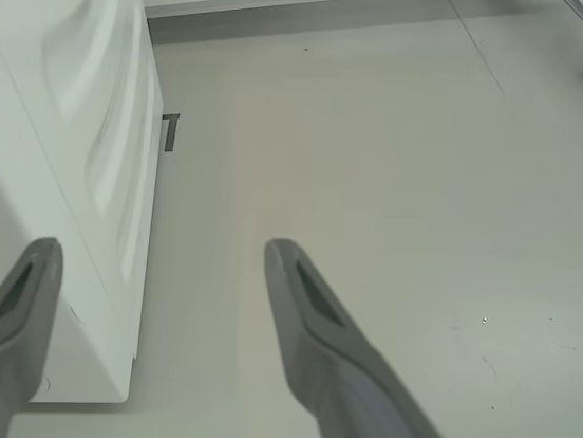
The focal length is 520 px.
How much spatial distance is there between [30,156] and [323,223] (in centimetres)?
40.1

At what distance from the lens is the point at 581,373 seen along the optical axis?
1.683ft

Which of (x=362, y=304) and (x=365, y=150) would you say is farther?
(x=365, y=150)

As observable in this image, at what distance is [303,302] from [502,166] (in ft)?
2.09

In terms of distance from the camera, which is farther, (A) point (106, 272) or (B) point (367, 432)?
(A) point (106, 272)

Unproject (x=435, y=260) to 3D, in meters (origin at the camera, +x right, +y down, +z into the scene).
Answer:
(0.141, 0.043, 0.592)

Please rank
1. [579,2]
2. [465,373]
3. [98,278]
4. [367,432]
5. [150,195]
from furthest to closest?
[579,2] > [150,195] > [465,373] > [98,278] > [367,432]

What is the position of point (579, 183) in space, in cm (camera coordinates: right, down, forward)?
(30.4, -3.8, 67.1)

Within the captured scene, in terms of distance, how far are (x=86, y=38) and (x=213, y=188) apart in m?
0.29

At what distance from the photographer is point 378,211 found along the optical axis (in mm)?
639

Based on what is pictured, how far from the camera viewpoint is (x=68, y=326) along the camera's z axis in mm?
331

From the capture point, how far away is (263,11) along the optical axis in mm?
959

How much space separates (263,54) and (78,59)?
20.70 inches

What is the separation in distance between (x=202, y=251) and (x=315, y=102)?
0.997 feet

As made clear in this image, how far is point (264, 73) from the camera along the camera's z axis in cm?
83.0

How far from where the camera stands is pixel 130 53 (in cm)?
56.3

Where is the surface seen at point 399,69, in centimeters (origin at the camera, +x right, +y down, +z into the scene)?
(14.5, -21.5, 82.5)

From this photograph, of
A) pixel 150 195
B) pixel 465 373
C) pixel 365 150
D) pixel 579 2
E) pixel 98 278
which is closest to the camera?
pixel 98 278

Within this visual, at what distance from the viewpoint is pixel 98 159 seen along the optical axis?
404 mm

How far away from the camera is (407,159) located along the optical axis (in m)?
0.70

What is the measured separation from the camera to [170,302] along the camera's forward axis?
539 millimetres

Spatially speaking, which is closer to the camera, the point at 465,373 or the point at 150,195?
the point at 465,373

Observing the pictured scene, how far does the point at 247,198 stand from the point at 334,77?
10.63 inches
